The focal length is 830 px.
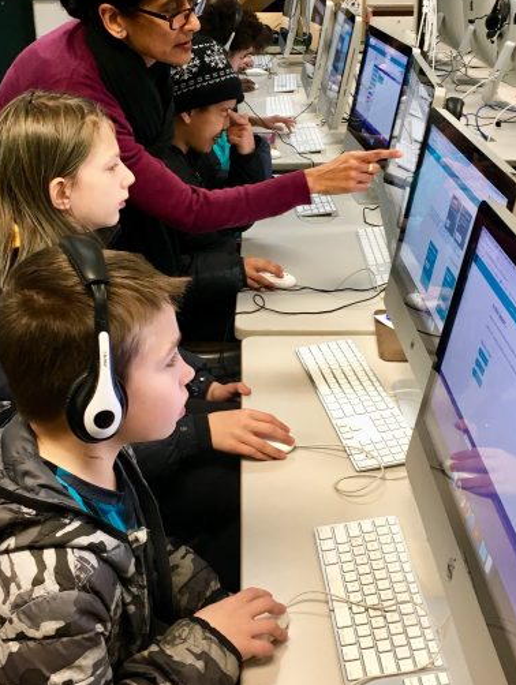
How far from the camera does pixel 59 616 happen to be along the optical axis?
823 millimetres

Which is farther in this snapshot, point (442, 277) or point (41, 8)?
point (41, 8)

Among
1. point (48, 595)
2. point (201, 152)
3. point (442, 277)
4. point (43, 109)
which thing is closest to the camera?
point (48, 595)

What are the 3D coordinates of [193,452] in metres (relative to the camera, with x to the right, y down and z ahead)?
(-0.11, 0.19, 1.42)

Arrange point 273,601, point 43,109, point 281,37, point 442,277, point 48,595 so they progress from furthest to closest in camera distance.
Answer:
1. point 281,37
2. point 43,109
3. point 442,277
4. point 273,601
5. point 48,595

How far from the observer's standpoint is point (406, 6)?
6.32m

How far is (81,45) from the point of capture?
179 cm

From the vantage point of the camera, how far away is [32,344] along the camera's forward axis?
35.9 inches

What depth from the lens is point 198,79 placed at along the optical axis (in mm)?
2245

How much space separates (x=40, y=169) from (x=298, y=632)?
2.84 feet

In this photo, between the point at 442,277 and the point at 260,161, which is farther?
the point at 260,161

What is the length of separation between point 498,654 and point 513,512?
0.43 feet

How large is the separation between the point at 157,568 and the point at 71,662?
13.3 inches

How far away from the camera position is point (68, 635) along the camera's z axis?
83cm

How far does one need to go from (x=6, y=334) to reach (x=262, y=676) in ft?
1.57

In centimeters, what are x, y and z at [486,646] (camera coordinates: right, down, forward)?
(22, 29, 79)

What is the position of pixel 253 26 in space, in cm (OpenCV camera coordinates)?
(-2, -122, 329)

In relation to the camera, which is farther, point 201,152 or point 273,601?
point 201,152

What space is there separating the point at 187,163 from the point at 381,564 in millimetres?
1561

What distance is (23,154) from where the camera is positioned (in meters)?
1.40

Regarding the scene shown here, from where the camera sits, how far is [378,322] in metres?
1.65

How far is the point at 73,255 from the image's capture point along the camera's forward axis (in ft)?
3.03

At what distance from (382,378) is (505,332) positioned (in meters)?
0.71
